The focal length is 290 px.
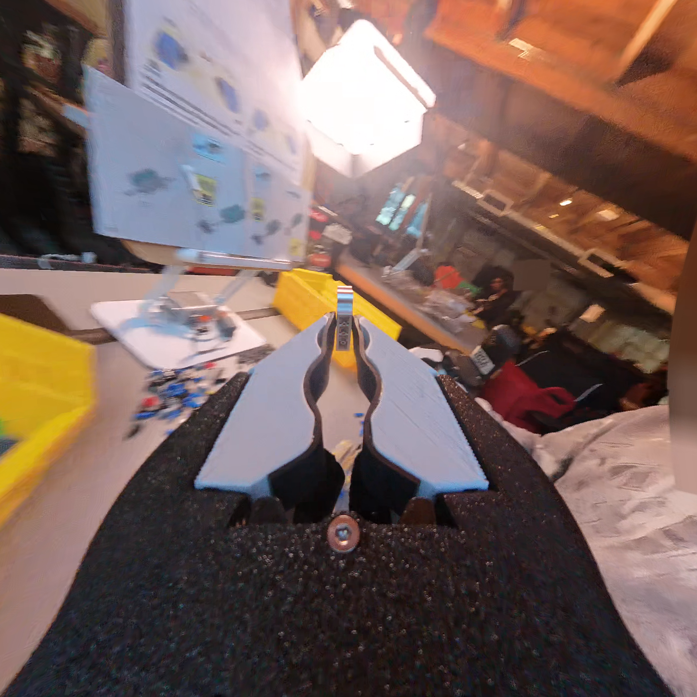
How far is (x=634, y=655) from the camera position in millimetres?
43

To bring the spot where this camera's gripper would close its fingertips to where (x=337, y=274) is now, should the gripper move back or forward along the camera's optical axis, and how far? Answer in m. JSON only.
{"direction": "forward", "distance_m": 0.810}

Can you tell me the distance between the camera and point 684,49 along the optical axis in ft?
8.160

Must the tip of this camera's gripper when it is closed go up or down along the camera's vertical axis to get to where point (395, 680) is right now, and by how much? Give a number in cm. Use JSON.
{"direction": "down", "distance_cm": 5.7}

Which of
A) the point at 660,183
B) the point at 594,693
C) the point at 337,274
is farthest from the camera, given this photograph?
the point at 660,183

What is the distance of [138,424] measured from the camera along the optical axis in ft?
1.031

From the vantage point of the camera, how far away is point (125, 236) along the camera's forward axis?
0.914 ft

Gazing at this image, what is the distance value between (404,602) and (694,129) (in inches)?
185.05

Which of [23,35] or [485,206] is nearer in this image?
[23,35]

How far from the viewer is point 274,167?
1.433 ft

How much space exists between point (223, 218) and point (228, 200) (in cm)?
2.4

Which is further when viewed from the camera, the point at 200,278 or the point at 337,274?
the point at 337,274

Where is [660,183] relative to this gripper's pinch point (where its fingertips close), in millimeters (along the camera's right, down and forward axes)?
(3353, -1761, 2993)

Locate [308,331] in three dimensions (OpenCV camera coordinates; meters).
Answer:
(-0.016, -0.007, 0.119)

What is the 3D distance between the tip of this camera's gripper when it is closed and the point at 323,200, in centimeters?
84.3

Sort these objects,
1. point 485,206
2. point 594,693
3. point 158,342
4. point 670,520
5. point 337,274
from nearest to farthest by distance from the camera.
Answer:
point 594,693 < point 670,520 < point 158,342 < point 337,274 < point 485,206

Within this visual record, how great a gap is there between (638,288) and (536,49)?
3932 mm

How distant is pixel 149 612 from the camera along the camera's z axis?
0.043m

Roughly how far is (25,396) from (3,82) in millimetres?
1910

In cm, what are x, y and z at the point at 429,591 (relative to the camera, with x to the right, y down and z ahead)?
(1.3, 3.8, 4.5)

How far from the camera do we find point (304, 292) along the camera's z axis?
68.7cm

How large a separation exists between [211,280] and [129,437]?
47.1 cm

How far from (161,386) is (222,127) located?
0.319m

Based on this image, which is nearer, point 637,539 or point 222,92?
point 637,539

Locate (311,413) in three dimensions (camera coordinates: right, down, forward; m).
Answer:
(-0.010, 0.018, 0.081)

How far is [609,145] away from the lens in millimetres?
3222

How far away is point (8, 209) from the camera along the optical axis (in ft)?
4.700
